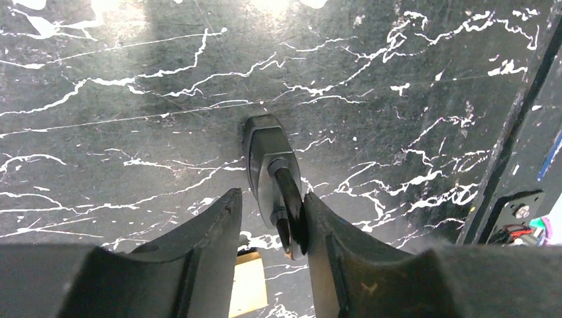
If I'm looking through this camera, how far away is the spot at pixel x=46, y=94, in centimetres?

14.4 cm

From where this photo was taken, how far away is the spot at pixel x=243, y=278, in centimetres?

23.3 cm

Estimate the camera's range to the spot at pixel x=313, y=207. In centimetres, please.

11.5 cm

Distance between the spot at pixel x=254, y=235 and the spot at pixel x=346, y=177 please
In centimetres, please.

8.9 cm

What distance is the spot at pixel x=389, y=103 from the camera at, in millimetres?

215 mm

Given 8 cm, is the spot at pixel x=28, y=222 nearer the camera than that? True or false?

false

